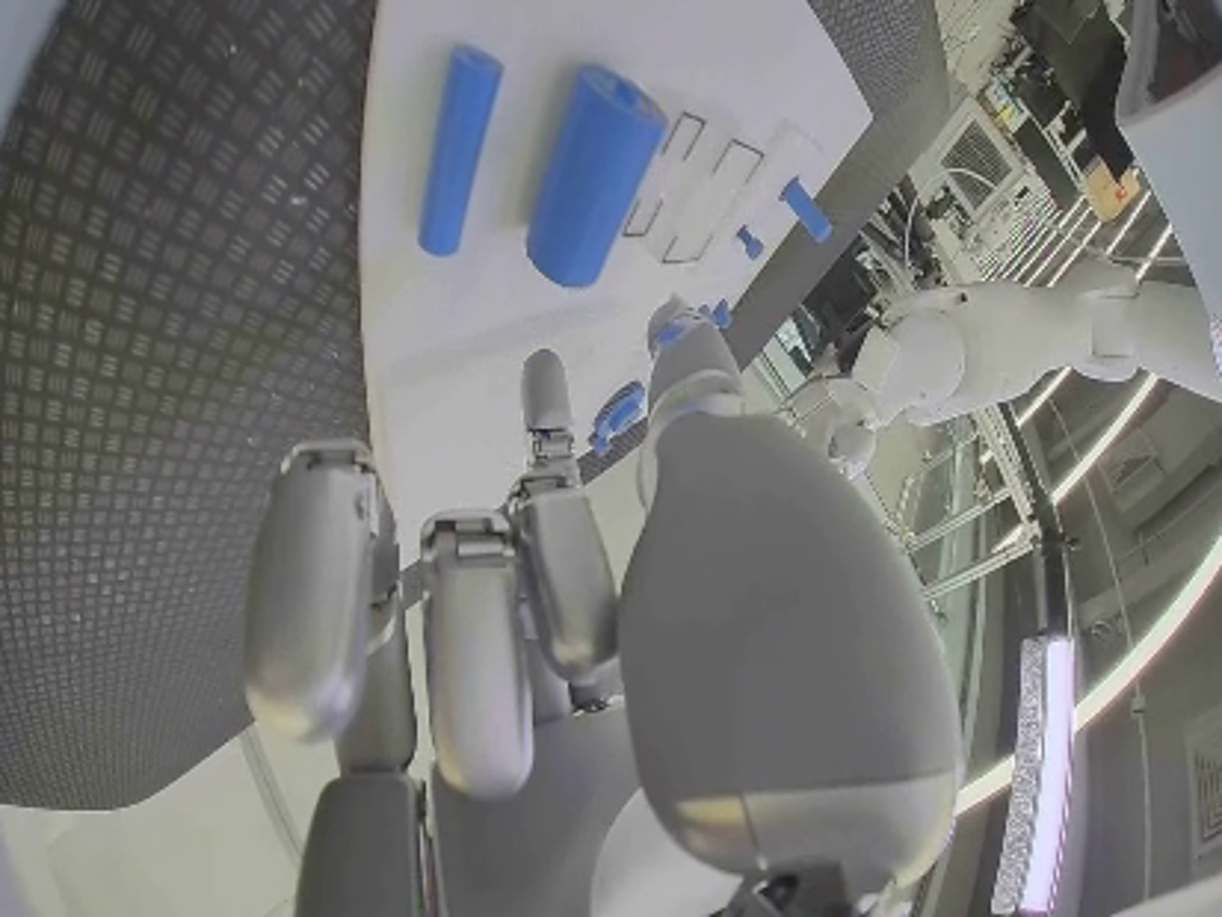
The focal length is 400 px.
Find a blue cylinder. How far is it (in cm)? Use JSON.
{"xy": [611, 131], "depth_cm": 10.3}
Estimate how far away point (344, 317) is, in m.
0.119
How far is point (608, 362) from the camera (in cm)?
31.5
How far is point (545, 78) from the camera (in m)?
0.102
